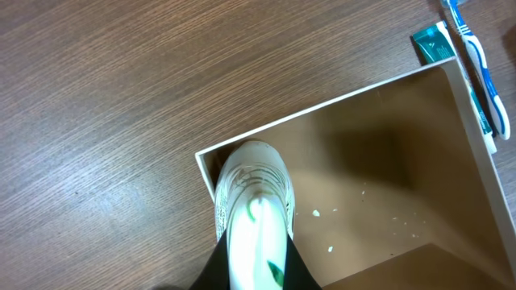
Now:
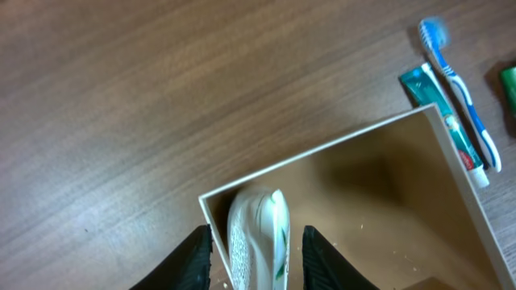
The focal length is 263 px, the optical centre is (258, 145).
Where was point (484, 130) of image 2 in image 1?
[497, 96]
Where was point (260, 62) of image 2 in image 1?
[262, 15]
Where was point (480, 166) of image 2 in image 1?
[489, 133]
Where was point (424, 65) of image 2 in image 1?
[439, 23]
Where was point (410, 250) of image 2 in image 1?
[411, 217]
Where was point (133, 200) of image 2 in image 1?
[125, 162]
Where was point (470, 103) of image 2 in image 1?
[485, 66]
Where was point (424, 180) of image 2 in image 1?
[433, 144]
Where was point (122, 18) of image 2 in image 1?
out of view
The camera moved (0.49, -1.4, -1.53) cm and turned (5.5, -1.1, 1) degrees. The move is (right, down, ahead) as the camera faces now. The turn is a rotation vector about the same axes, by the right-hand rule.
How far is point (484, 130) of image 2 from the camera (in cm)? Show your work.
In image 1: (497, 96)
Lens distortion: small
With the camera's turn undone = (497, 96) rotated by (-5.5, 1.1, -1) degrees = (502, 117)
Shift in x = 502 - 484 = 18 px
Pixels from centre = 502 - 258 = 244 px
Depth = (focal length · move right - pixels from centre · move ahead) / shift = (263 · 0.49 - 244 · (-1.53)) / 18 = (128.87 - (-373.32)) / 18 = 502.19 / 18 = 27.9 cm
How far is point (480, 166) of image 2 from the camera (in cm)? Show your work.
In image 1: (489, 133)
Lens distortion: small
With the camera's turn undone = (489, 133) rotated by (-5.5, 1.1, -1) degrees = (498, 154)
Shift in x = 498 - 480 = 18 px
Pixels from centre = 498 - 258 = 240 px
Depth = (focal length · move right - pixels from centre · move ahead) / shift = (263 · 0.49 - 240 · (-1.53)) / 18 = (128.87 - (-367.2)) / 18 = 496.07 / 18 = 27.6 cm
